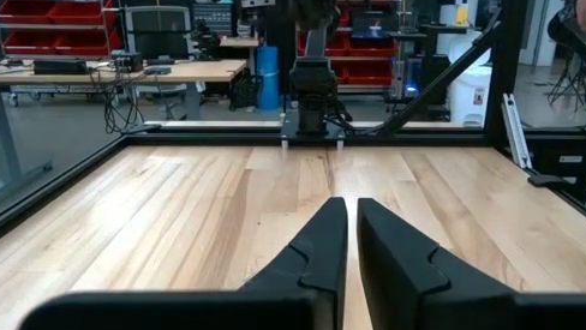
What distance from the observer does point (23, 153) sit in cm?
330.4

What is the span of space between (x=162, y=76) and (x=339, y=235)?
2.161 meters

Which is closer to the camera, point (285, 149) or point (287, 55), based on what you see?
point (285, 149)

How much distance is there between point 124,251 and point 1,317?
0.115 m

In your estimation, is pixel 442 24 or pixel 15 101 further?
pixel 15 101

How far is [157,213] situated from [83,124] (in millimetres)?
4068

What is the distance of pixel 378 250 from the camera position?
3.14 inches

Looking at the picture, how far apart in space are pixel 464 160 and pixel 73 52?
519.2cm

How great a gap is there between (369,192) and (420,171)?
5.06 inches

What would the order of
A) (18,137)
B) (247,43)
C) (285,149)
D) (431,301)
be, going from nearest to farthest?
(431,301) → (285,149) → (18,137) → (247,43)

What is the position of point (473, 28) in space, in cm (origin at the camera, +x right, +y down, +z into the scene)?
(183.5, -139.0, 377.3)

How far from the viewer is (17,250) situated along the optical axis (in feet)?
1.467

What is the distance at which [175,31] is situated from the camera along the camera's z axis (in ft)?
10.280

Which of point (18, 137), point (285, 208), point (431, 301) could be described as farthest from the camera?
point (18, 137)

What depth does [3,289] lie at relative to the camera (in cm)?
38.4

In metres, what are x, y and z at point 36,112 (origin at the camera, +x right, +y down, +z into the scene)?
(-2.889, -0.601, 4.533)

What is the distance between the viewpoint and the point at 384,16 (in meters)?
4.476

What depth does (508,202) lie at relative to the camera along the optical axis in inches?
20.97

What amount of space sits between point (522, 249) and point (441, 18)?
4046 mm

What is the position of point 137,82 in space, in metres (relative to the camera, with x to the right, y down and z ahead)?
(-0.805, -0.432, 2.055)

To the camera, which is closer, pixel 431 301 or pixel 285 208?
pixel 431 301

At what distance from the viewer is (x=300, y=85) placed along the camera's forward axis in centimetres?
71.9

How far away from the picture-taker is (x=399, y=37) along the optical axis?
12.801ft
